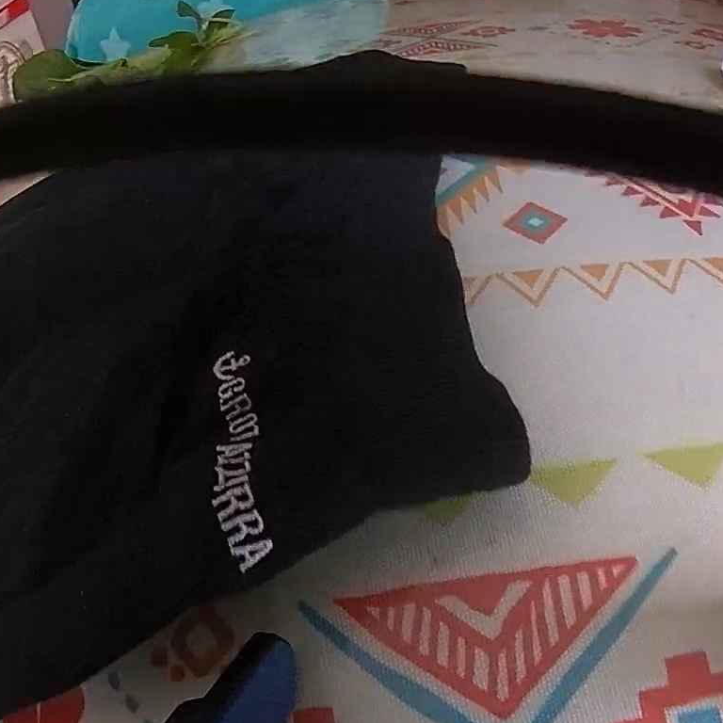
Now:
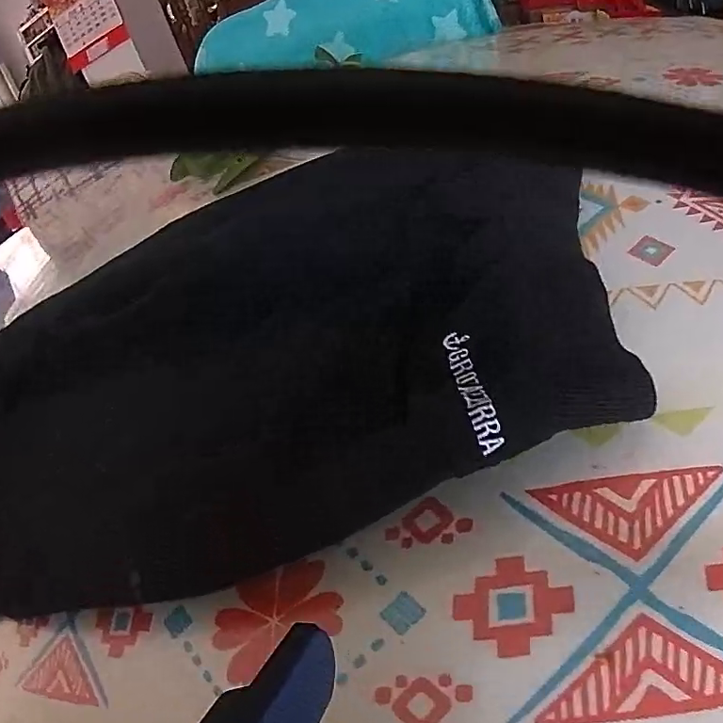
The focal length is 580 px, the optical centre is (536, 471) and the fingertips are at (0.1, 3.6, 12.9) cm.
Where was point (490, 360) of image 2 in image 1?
[276, 395]
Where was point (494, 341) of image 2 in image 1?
[287, 363]
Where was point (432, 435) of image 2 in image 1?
[189, 520]
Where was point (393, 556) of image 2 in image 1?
[163, 694]
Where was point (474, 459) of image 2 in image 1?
[235, 567]
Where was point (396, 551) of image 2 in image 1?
[166, 685]
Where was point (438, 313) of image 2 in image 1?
[220, 323]
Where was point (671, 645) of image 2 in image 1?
out of view
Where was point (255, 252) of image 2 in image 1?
[35, 249]
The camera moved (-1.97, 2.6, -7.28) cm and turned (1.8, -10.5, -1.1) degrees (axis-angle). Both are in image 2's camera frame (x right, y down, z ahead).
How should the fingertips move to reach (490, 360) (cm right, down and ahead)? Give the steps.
Same point in image 1: (276, 395)
Lens distortion: too large to triangulate
Depth by eye ≈ 20.1 cm
Right of the camera = (x - centre x) · depth / focal length = (490 - 536) · 20.1 / 580 = -1.6 cm
Down from the camera = (y - centre y) · depth / focal length = (360 - 471) · 20.1 / 580 = -3.8 cm
Offset = (right, down, depth) - fingertips = (-1.6, -3.8, 20.1) - (0.1, 3.6, 12.9) = (-1.7, -7.4, 7.2) cm
Between the fingers? no
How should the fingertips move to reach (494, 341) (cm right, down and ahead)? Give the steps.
Same point in image 1: (287, 363)
Lens distortion: too large to triangulate
Depth by eye ≈ 20.7 cm
Right of the camera = (x - centre x) · depth / focal length = (494 - 536) · 20.7 / 580 = -1.5 cm
Down from the camera = (y - centre y) · depth / focal length = (341 - 471) · 20.7 / 580 = -4.6 cm
Offset = (right, down, depth) - fingertips = (-1.5, -4.6, 20.7) - (0.1, 3.6, 12.9) = (-1.6, -8.2, 7.8) cm
Between the fingers? no
